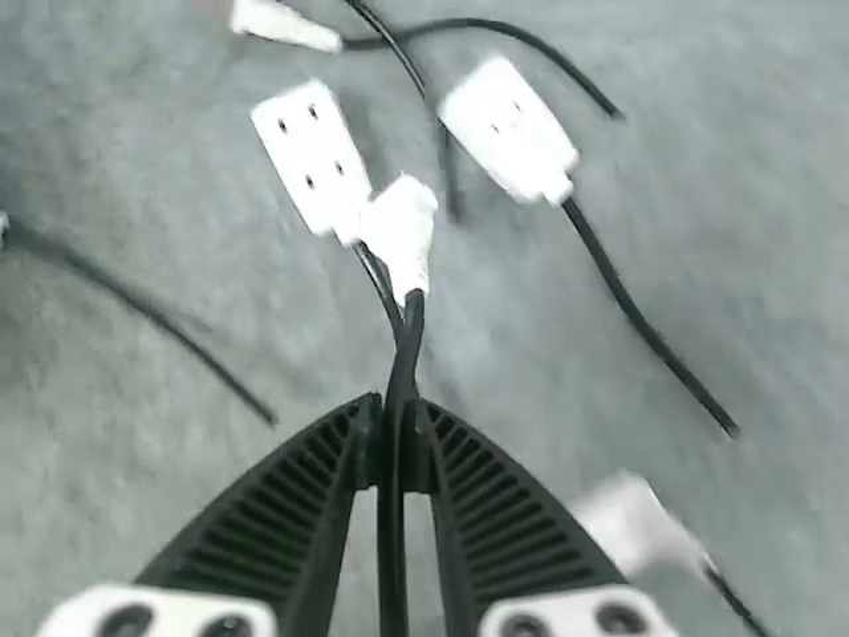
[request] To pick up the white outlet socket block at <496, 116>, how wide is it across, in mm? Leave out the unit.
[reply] 32
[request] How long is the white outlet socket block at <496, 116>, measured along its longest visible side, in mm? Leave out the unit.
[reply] 61
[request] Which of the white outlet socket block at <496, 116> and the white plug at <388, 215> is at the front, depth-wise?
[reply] white plug
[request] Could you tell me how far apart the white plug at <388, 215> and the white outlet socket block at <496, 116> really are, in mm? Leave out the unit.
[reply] 66
